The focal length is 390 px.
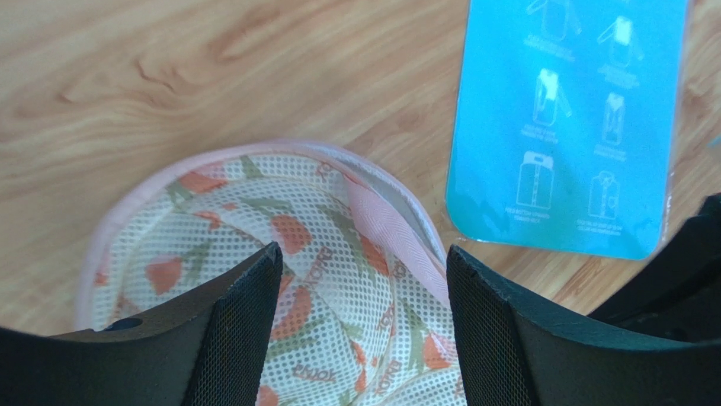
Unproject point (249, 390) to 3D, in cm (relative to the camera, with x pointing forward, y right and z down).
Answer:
(10.8, -3.1, 5.3)

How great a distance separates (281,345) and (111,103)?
0.159 meters

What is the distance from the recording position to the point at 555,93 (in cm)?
32.1

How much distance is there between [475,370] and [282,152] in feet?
0.519

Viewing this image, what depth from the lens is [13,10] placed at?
0.194 m

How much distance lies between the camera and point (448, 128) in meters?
0.285

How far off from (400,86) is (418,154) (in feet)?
0.162

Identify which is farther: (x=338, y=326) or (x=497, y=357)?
(x=338, y=326)

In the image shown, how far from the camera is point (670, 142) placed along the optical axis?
0.377 m

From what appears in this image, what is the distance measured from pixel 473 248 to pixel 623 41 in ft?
0.809

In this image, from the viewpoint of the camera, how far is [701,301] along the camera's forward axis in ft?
0.555

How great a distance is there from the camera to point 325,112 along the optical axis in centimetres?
25.2

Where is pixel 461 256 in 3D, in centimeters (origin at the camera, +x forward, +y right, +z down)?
(12.7, 3.4, 1.8)

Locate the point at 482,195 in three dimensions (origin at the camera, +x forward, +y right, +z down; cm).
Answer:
(29.6, 9.5, -0.5)

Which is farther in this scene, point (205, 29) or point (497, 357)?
point (205, 29)

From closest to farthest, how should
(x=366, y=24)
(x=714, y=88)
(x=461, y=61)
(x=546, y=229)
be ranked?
1. (x=366, y=24)
2. (x=461, y=61)
3. (x=546, y=229)
4. (x=714, y=88)

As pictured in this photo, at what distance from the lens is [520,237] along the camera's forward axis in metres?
0.310

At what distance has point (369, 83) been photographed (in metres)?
0.262

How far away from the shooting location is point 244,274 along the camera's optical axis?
10.8cm

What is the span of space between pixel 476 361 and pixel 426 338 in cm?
12.4

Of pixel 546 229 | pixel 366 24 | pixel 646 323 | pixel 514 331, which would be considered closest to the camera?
pixel 514 331

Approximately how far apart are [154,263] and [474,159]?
22.5 cm

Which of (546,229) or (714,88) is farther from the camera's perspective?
(714,88)
